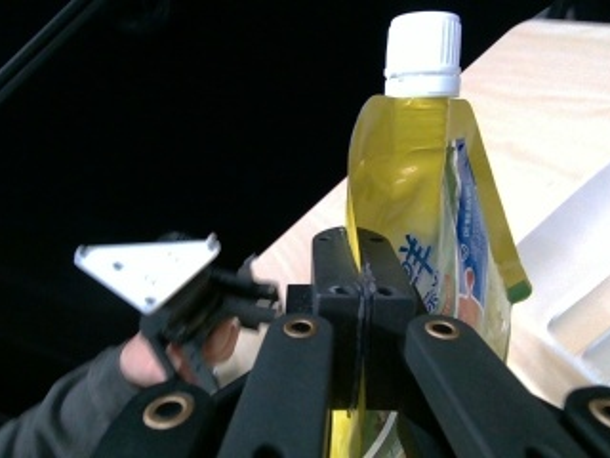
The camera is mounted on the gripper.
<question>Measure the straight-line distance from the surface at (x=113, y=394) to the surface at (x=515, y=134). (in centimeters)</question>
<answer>49.2 centimeters.</answer>
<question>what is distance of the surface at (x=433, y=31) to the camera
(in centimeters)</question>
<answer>11.7 centimeters.</answer>
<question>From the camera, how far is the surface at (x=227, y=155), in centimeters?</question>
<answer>108.4 centimeters.</answer>
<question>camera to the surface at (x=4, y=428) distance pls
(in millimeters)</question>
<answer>442 millimeters.</answer>
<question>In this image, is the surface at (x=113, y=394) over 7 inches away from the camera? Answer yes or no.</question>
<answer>Yes.</answer>
